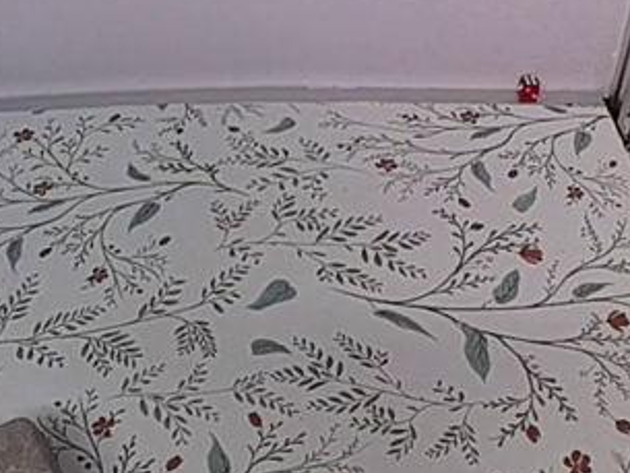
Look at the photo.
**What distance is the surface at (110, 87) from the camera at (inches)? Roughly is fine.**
roughly 24in

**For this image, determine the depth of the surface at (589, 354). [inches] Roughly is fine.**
roughly 16in

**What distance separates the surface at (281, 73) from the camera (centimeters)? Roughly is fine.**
roughly 60cm

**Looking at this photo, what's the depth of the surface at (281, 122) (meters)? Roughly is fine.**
roughly 0.56m

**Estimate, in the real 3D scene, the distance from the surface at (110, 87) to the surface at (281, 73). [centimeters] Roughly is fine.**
roughly 16cm

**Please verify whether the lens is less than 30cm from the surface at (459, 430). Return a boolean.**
false

